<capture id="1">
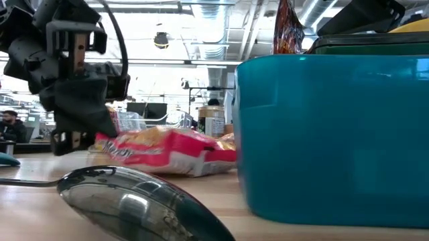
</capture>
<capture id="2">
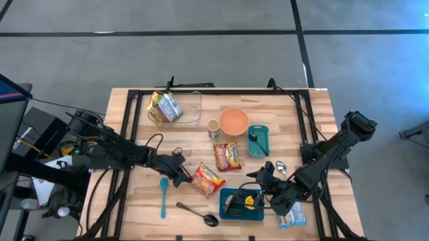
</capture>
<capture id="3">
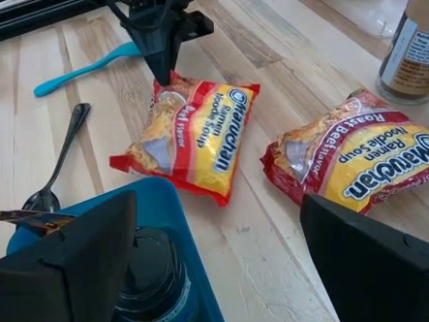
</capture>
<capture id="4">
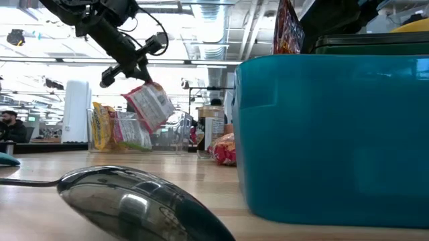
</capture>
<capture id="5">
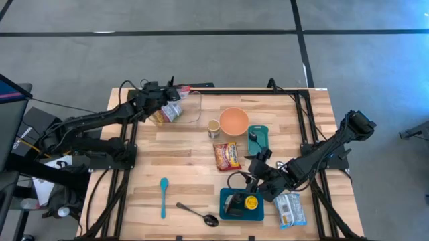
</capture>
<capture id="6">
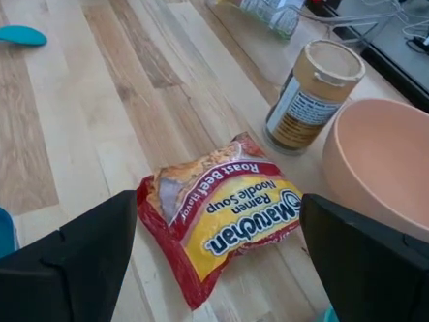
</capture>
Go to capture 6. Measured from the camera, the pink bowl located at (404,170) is 33.4 centimetres away.
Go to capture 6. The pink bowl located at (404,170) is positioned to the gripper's right.
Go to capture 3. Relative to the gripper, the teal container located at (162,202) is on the left.
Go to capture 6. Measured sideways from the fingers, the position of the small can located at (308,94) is 9.6 centimetres to the right.
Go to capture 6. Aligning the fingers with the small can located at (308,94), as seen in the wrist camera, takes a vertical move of 0.4 centimetres up.
